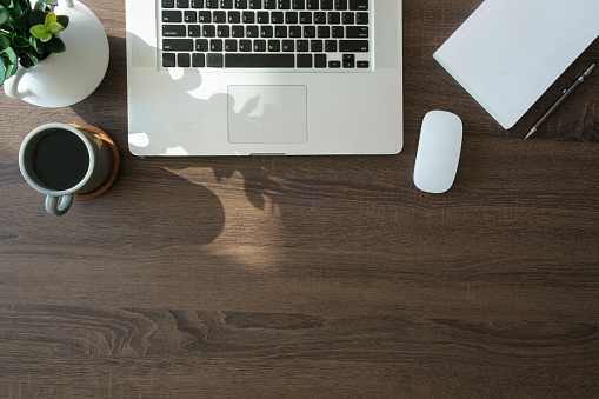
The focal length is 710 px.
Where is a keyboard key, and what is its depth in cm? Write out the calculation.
Pixel: (259, 60)
Endpoints: (225, 60), (294, 61)
Size in pixels = √((294 - 225)² + (61 - 60)²) = 69 px
Real size ≈ 9.1 cm
Depth = focal length · real size / size in pixels = 710 · 9.1 / 69 = 93.6 cm
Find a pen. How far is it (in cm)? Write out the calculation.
Pixel: (561, 99)
Endpoints: (525, 139), (593, 64)
Size in pixels = √((593 - 525)² + (139 - 64)²) = 101 px
Real size ≈ 13.7 cm
Depth = focal length · real size / size in pixels = 710 · 13.7 / 101 = 96.3 cm
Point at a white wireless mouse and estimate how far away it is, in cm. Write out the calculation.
Pixel: (438, 152)
Endpoints: (431, 192), (444, 111)
Size in pixels = √((444 - 431)² + (192 - 111)²) = 82 px
Real size ≈ 10.9 cm
Depth = focal length · real size / size in pixels = 710 · 10.9 / 82 = 94.4 cm
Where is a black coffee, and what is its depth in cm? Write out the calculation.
Pixel: (60, 159)
Endpoints: (58, 128), (61, 190)
Size in pixels = √((61 - 58)² + (190 - 128)²) = 62 px
Real size ≈ 7.6 cm
Depth = focal length · real size / size in pixels = 710 · 7.6 / 62 = 87.0 cm
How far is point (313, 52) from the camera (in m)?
0.942
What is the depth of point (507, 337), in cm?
97.2
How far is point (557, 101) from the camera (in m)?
0.968
